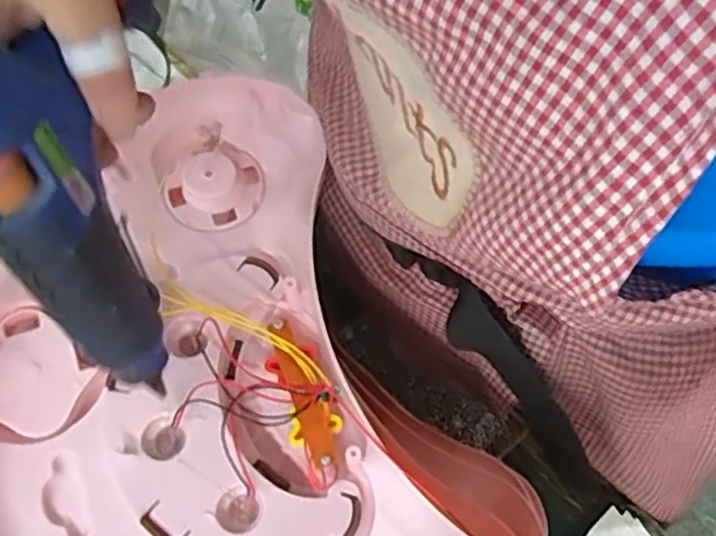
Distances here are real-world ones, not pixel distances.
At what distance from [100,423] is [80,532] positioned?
51 mm

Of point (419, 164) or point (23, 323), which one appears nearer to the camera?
point (419, 164)

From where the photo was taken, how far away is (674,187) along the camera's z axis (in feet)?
0.504

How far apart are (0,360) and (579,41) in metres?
0.309

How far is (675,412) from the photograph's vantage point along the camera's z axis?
0.354 m

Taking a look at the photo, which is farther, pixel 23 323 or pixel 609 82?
pixel 23 323

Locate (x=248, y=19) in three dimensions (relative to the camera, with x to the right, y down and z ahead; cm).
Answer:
(-15.4, -36.0, 103.8)

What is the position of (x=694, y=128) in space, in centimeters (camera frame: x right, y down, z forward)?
(7.6, -3.1, 14.7)

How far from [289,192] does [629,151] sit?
0.241 metres

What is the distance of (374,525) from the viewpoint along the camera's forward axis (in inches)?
11.87

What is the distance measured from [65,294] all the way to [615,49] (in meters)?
0.199

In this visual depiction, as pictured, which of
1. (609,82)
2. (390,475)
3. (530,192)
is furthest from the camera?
(390,475)

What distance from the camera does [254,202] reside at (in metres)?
0.380

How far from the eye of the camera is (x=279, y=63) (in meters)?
1.087

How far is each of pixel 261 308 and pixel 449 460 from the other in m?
0.135

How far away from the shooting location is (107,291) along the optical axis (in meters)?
0.264

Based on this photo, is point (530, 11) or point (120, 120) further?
point (120, 120)

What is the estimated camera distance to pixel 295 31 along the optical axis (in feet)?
3.706

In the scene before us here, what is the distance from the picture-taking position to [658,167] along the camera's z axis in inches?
6.15

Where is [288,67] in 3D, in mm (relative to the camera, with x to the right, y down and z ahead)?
(-102, -314, 1109)

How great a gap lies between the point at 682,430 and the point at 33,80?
0.360 meters

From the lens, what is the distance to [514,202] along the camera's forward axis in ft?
0.661

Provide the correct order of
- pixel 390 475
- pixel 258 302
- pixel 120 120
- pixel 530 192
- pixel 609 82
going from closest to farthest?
1. pixel 609 82
2. pixel 530 192
3. pixel 120 120
4. pixel 390 475
5. pixel 258 302
